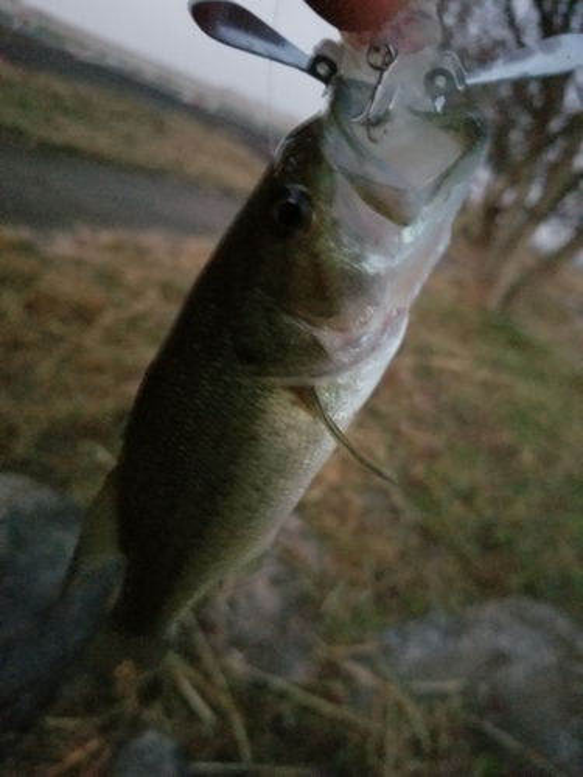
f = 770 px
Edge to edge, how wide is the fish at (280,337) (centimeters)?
7.1

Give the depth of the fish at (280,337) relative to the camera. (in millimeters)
264

